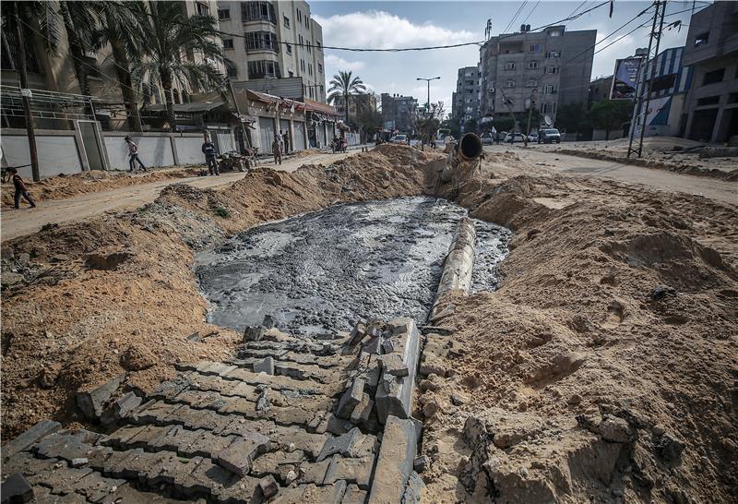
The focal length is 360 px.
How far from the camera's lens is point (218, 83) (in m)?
23.0

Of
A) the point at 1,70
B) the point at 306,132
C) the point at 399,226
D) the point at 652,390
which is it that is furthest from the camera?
the point at 306,132

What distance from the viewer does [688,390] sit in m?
3.09

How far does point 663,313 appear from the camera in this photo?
448cm

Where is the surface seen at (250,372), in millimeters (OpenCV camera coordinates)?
(-1336, 1357, 4008)

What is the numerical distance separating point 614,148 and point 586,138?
25716 millimetres

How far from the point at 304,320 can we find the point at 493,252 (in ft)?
18.2

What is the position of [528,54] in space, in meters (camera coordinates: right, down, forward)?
(26.05, -32.39, 58.22)

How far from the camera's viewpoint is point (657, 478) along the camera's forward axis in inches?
102

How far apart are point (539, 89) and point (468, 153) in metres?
54.3

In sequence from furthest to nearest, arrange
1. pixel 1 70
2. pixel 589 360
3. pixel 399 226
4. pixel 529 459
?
pixel 1 70
pixel 399 226
pixel 589 360
pixel 529 459

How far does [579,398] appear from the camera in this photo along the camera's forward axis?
3135 millimetres

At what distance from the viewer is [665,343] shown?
11.8ft

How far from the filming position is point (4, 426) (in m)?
3.51

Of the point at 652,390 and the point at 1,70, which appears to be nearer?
the point at 652,390

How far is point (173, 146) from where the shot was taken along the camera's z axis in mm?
20328

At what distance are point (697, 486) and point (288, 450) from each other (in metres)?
3.08

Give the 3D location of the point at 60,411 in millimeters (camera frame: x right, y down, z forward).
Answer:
(-3162, 1631, 3645)

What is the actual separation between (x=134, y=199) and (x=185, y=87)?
58.1ft

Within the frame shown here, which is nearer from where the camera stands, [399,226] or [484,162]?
[399,226]

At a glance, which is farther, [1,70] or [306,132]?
[306,132]

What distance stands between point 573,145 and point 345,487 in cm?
4553

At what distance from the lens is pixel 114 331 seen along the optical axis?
14.7 ft
